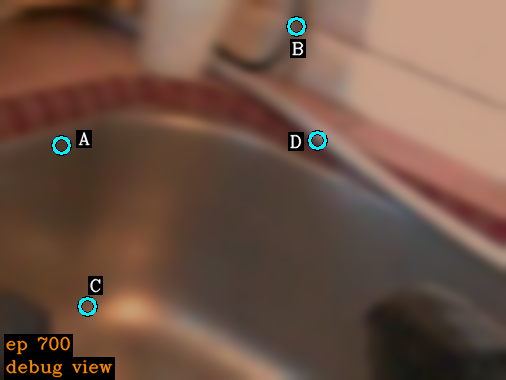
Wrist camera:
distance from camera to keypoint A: 33.5 centimeters
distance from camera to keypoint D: 39.4 centimeters
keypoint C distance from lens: 40.0 centimeters
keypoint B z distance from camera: 45.4 centimeters
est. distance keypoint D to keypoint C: 16.3 centimeters
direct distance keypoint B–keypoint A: 18.6 centimeters
